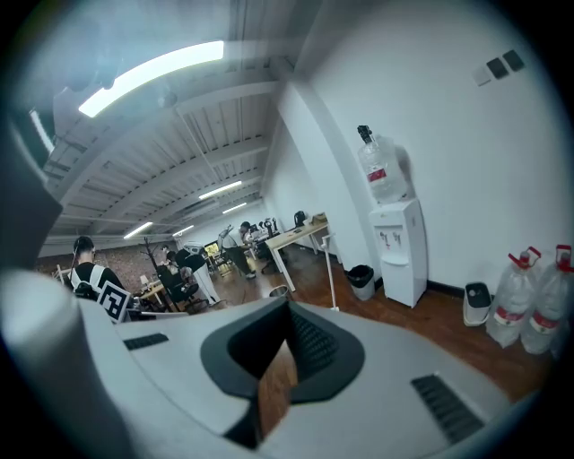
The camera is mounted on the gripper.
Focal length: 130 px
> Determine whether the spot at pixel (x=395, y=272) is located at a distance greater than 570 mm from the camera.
Yes.
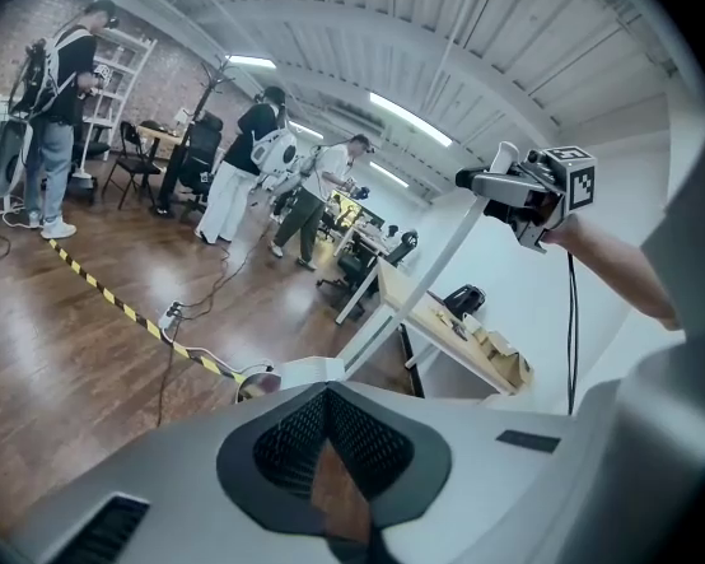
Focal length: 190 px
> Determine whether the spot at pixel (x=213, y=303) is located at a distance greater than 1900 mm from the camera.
No.
